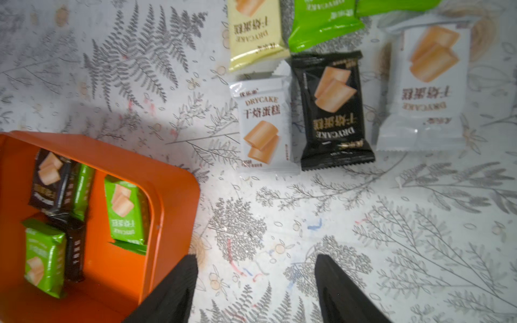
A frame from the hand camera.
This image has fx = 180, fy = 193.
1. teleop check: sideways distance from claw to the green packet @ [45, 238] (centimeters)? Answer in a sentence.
Relative to the jaws, the side-to-side position of the green packet @ [45, 238] is 22.6 cm left.
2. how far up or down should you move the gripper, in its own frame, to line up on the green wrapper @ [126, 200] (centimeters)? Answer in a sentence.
The up/down offset of the green wrapper @ [126, 200] from the tool axis, in the tool frame, is 2.9 cm down.
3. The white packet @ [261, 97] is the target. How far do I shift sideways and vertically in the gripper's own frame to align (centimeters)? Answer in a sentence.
The in-plane displacement from the gripper axis to the white packet @ [261, 97] amounts to 0.3 cm right and 6.5 cm up.
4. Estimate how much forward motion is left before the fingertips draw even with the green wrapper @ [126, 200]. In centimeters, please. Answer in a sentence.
Ignoring sideways offset, the green wrapper @ [126, 200] is ahead of the fingertips along the gripper's pointing direction by 8.7 cm.
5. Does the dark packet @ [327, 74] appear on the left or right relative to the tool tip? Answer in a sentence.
From the hand's current position, the dark packet @ [327, 74] is to the right.
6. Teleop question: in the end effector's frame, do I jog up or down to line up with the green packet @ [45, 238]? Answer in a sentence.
In gripper coordinates, pointing straight at the green packet @ [45, 238] requires the gripper to move down.
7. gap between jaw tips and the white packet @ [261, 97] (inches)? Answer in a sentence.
The white packet @ [261, 97] lies roughly 4.5 in from the fingertips.
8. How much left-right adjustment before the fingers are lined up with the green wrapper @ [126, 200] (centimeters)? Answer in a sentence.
Centering the tool tip on the green wrapper @ [126, 200] calls for a sideways translation of 13.5 cm left.
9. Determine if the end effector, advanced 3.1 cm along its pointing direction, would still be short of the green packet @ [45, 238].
yes
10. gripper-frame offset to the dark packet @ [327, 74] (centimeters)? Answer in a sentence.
The TCP reaches the dark packet @ [327, 74] after a tool-frame translation of 5.4 cm right, 8.1 cm up and 9.1 cm forward.
